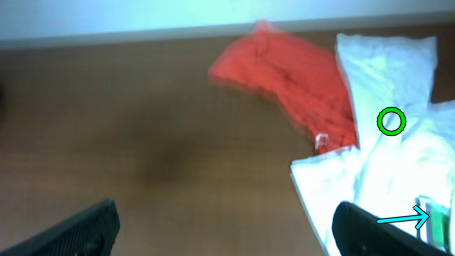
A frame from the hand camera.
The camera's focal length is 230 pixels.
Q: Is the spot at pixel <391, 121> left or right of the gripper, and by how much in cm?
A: 29.7 centimeters to the right
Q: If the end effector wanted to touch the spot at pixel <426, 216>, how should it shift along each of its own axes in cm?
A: 28.5 centimeters to the right / 17.9 centimeters down / 17.3 centimeters forward
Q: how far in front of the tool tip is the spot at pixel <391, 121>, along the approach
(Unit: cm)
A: 31.1 centimeters
